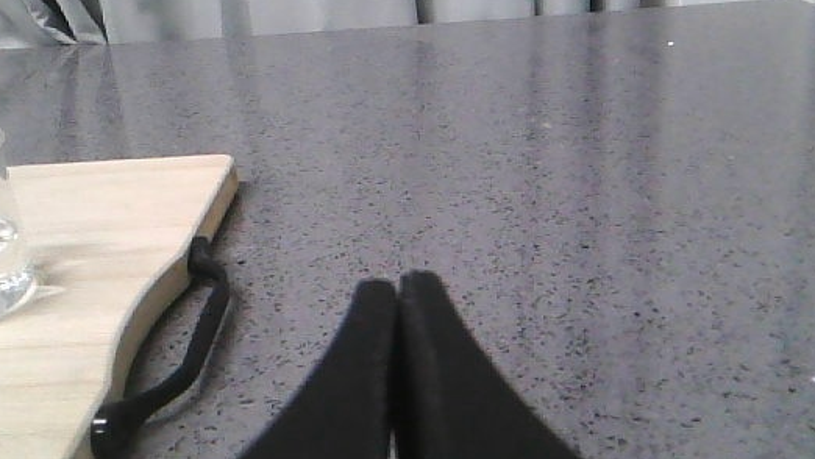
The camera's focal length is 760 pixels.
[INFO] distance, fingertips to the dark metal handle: 6 in
